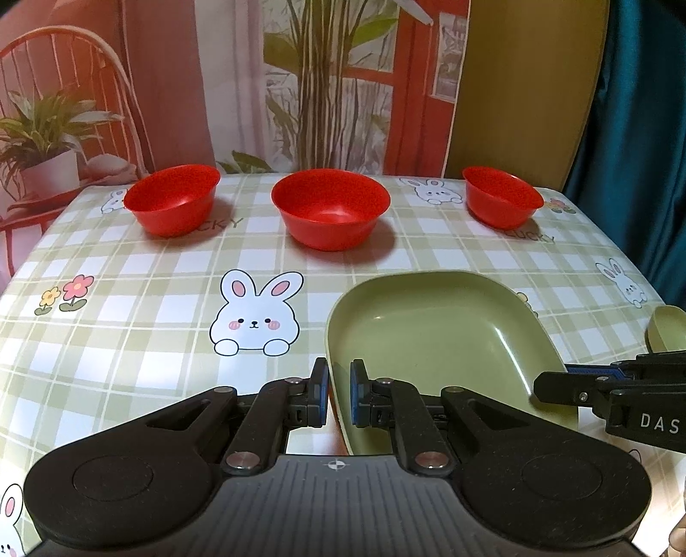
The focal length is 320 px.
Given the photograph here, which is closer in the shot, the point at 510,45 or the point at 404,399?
the point at 404,399

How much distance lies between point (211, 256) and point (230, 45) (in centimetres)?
31.4

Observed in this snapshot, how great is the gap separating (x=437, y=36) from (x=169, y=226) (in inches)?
17.91

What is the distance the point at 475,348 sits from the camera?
0.611ft

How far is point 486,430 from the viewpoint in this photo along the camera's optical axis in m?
0.065

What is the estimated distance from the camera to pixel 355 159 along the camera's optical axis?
0.507 meters

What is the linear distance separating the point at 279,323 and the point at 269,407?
17.1 centimetres

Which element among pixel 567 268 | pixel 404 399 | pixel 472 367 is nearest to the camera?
pixel 404 399

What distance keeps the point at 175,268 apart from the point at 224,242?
6.1 centimetres

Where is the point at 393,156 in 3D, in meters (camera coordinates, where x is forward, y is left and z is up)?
(0.499, -0.101, 0.220)

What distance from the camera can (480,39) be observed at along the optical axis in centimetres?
35.3

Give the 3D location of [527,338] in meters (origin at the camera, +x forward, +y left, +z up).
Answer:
(0.179, -0.128, -0.035)

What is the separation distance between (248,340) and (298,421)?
0.500ft

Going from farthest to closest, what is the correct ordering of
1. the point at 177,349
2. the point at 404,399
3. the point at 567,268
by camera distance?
the point at 567,268 → the point at 177,349 → the point at 404,399

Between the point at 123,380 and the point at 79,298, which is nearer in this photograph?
the point at 123,380

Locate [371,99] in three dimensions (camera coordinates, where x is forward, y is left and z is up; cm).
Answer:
(42.3, -5.7, 28.7)

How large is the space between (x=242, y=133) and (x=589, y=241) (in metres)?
0.589

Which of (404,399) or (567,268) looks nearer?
(404,399)

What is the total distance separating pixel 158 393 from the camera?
0.636 feet

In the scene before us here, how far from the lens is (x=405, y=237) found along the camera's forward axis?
34.9 cm

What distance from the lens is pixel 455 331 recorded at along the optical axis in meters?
0.193

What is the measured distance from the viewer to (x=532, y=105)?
42.7 centimetres

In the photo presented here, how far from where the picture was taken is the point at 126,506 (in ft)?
0.121
